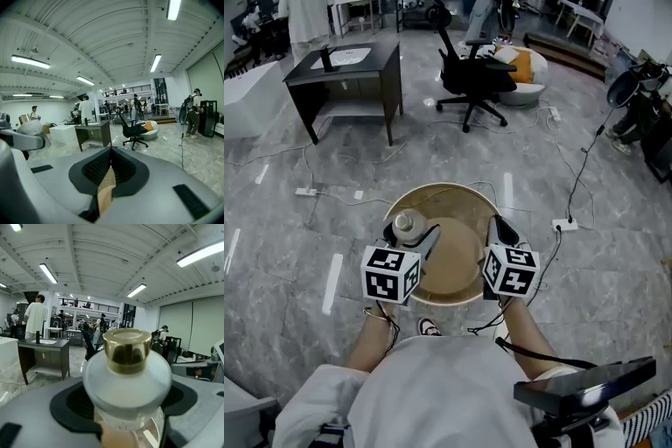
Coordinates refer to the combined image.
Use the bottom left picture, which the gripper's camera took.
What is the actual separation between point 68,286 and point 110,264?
2540 millimetres

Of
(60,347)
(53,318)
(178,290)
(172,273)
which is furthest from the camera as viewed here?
(53,318)

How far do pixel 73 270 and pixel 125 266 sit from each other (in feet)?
5.103

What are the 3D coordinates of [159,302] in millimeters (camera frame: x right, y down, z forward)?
(2399, -1772, 3473)

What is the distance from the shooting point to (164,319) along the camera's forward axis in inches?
131.81

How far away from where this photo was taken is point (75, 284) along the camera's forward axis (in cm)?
318.8

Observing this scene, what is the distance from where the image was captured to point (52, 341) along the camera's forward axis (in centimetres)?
122.7

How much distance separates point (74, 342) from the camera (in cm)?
404.2

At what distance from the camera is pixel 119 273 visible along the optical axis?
2193 mm

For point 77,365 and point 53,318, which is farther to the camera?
point 53,318

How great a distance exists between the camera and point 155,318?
12.171 feet

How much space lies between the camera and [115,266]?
189.0cm

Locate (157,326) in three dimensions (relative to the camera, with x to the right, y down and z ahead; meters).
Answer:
(2.395, -0.491, 3.689)

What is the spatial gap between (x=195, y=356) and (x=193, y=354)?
0.110 m

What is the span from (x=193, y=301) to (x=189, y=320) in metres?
0.793

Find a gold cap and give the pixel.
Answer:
(127, 350)

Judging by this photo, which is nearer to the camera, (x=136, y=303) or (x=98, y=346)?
(x=98, y=346)

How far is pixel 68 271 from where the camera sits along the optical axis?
7.206 feet
